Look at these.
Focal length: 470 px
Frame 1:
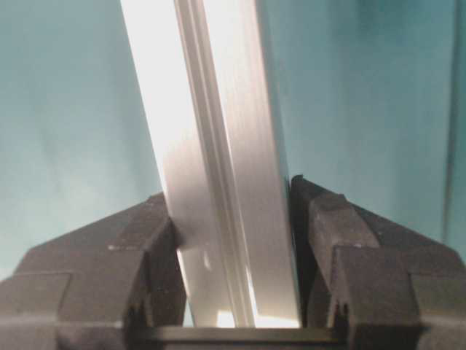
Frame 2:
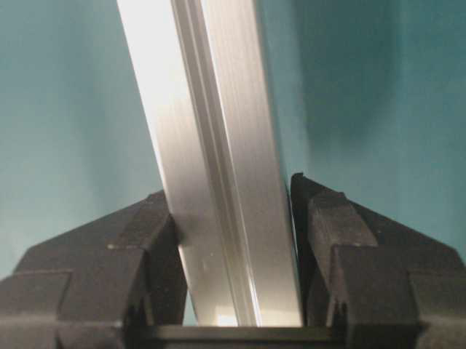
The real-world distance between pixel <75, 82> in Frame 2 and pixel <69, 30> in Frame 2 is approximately 0.025 metres.
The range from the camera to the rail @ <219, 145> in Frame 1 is 0.113 metres.
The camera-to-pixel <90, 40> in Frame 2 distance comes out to 0.229 metres.
